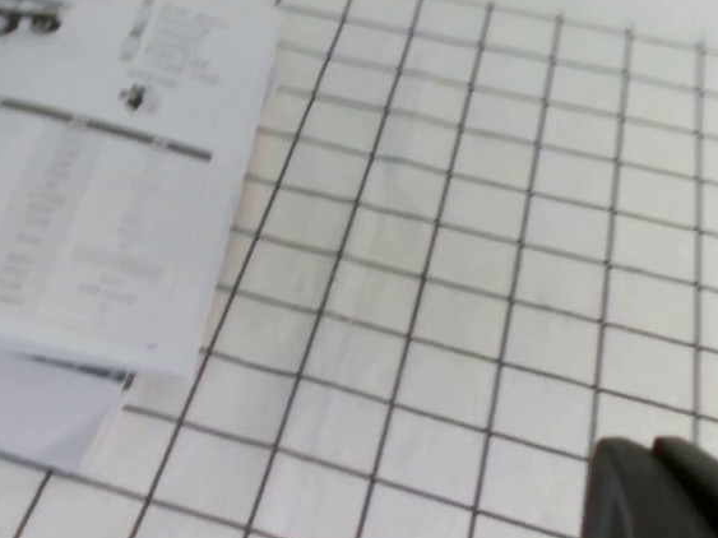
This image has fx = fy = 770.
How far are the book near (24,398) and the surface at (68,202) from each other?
approx. 10.8 centimeters
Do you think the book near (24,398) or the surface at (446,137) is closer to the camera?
the book near (24,398)
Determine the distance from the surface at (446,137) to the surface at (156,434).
approx. 25.4 centimeters
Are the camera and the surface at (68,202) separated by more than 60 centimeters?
no
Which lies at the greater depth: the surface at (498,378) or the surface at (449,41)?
the surface at (449,41)
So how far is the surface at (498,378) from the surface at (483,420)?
approx. 2.5 centimeters
